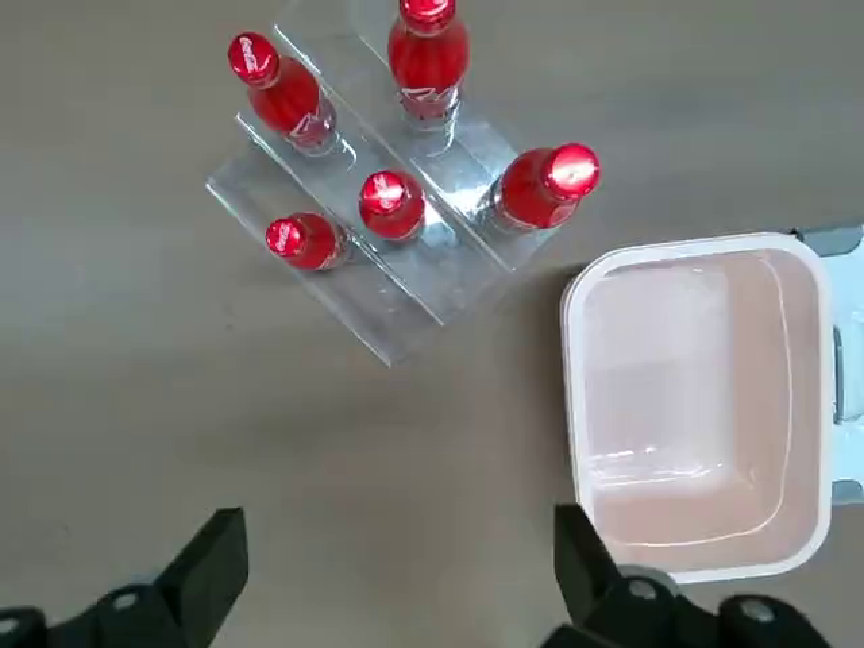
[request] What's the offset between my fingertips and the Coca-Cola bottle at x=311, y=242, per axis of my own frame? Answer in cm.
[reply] Move the gripper 8.9cm to the left, 9.0cm up and 26.7cm forward.
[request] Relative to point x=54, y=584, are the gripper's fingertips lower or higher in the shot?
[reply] In the shot, the gripper's fingertips appear higher than point x=54, y=584.
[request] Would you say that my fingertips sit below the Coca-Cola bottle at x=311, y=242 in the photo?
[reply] Yes.
